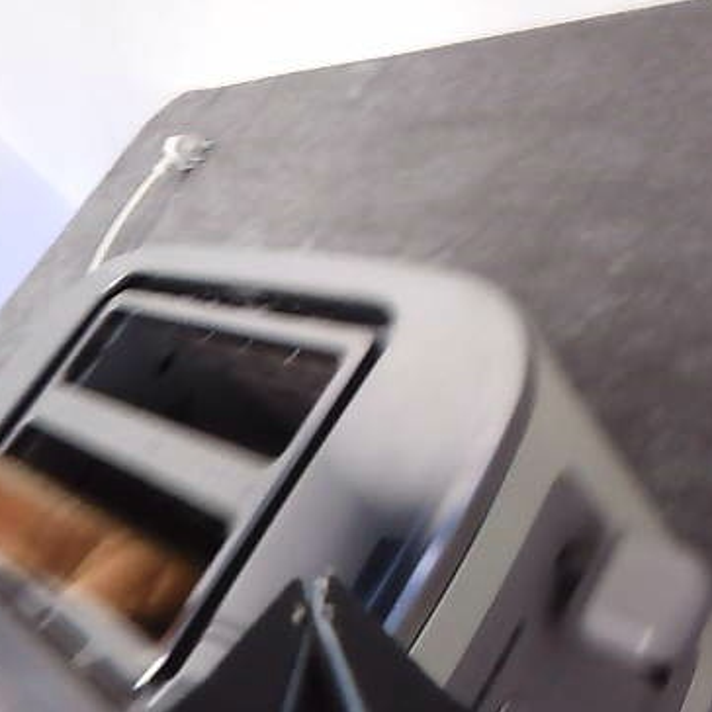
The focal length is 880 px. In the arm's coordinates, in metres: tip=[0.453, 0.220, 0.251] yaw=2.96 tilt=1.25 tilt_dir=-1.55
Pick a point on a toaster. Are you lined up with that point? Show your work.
Toaster: pixel (362, 423)
Spot straight below the gripper: below the picture
Error right in the picture ≈ -0.011 m
Error up in the picture ≈ 0.088 m
Picture right, in the arm's axes = (cos(yaw), sin(yaw)) = (cos(2.96), sin(2.96)) = (-0.984, 0.181)
Picture up, in the arm's axes = (-sin(yaw), cos(yaw)) = (-0.181, -0.984)
Move = error right × picture right + error up × picture up = -0.011 × (-0.984, 0.181) + 0.088 × (-0.181, -0.984) = (-0.005, -0.089) m
Goal = tip + move = (0.453, 0.220) + (-0.005, -0.089) = (0.448, 0.131) m
Length of the move = √((-0.005)² + (-0.089)²) = 0.089 m
Lined up (within 0.02 m)? 0.089 ≥ 0.02, so no
